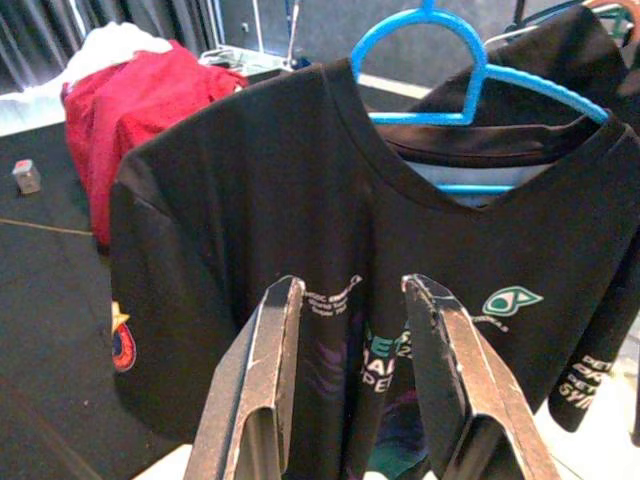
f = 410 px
| depth at pixel (456, 125) (centimetres) | 27 |
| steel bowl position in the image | Not in this picture |
